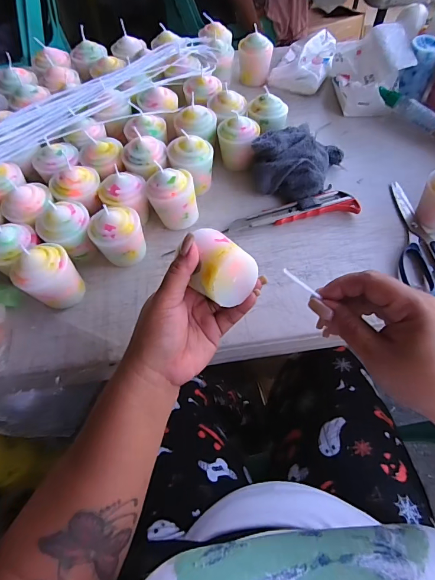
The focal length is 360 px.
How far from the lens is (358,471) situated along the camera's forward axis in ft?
1.433

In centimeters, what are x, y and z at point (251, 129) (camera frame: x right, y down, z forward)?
(4.6, -21.7, 46.7)

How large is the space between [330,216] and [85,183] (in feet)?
1.025

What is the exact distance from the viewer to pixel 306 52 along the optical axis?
1.866 ft

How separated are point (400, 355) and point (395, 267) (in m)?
0.224

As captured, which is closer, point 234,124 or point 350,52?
point 234,124

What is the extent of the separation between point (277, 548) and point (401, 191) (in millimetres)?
442

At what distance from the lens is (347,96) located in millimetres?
546

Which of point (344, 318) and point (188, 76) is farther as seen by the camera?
point (188, 76)

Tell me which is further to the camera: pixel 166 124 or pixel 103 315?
pixel 166 124

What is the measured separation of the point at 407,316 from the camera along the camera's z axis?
22.9cm

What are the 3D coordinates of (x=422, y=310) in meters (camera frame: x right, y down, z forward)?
(0.129, 0.012, 0.222)

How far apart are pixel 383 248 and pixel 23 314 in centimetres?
43.1

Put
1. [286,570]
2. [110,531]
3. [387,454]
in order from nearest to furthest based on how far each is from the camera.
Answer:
[286,570]
[110,531]
[387,454]

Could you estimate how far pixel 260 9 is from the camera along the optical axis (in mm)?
1217

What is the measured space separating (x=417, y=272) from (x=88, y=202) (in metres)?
0.404

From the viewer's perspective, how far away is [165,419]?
325 millimetres

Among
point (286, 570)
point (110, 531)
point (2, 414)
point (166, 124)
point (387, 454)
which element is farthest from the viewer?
point (166, 124)

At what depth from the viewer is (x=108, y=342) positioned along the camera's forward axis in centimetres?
40.3

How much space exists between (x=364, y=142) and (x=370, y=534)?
1.721 ft

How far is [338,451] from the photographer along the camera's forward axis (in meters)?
0.459

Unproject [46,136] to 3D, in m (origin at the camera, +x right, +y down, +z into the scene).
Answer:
(-0.216, -0.199, 0.457)

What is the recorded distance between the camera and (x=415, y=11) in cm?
53.0
